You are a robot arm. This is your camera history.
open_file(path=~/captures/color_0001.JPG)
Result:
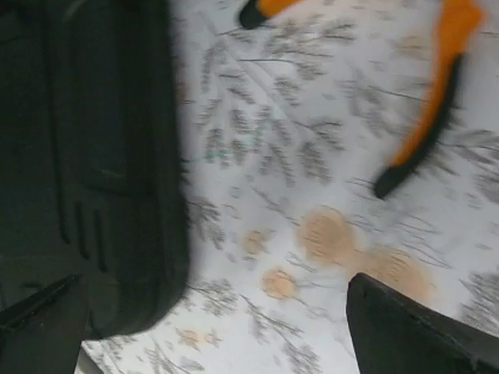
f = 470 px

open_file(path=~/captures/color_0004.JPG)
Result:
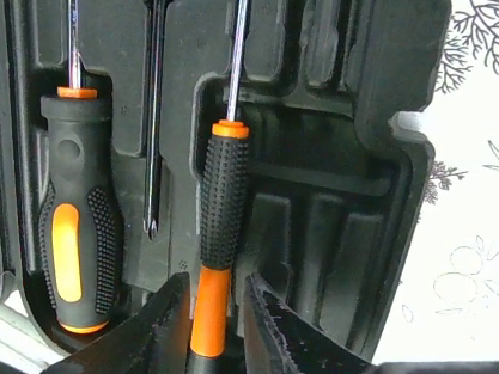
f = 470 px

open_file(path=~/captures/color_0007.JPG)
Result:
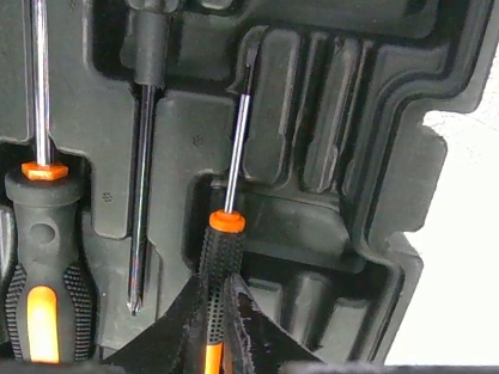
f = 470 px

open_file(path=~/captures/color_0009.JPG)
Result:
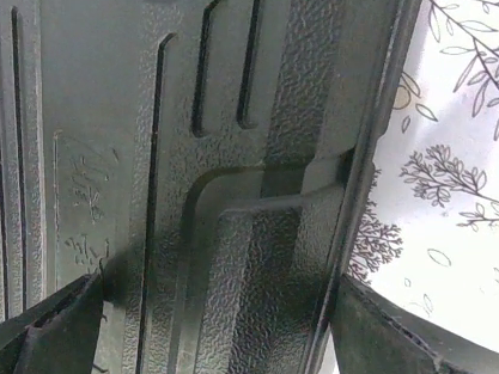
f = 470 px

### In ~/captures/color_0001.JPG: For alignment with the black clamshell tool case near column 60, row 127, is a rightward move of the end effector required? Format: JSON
{"answer": false}

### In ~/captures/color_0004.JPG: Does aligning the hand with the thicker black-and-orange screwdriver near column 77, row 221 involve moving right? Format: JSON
{"answer": false}

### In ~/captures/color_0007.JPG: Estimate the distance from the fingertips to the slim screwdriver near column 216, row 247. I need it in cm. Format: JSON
{"answer_cm": 1.6}

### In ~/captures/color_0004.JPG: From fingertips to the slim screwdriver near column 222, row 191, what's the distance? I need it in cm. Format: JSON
{"answer_cm": 3.0}

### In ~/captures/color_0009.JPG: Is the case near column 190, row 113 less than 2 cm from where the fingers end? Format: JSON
{"answer": false}

